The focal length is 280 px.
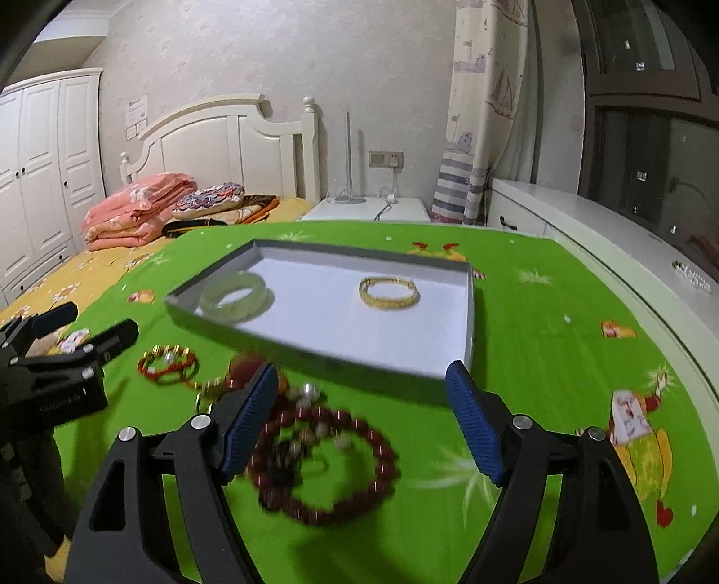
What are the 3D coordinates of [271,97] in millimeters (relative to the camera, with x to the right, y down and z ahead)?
(-486, -1076, 1156)

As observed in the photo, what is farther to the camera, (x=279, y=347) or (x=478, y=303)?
(x=478, y=303)

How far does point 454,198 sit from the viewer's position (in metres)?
1.042

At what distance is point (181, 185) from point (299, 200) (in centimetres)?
75.6

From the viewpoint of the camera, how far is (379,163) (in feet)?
4.342

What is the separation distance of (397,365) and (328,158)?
1.381 meters

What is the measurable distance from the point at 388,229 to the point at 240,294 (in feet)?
0.921

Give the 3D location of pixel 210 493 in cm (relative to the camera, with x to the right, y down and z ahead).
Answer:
(-3.6, 4.6, 4.6)

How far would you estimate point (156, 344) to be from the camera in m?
0.227

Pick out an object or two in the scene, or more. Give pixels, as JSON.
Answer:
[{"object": "dark red bead bracelet", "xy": [324, 467]}]

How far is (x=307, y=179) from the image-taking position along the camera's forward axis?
1370 mm

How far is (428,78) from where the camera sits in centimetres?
104.1

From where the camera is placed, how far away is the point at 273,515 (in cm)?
11.3

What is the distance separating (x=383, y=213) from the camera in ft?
3.705

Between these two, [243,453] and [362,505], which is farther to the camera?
[362,505]

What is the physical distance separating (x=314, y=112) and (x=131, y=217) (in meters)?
1.078

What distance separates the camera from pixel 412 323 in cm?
25.4

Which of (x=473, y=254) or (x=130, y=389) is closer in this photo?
(x=130, y=389)
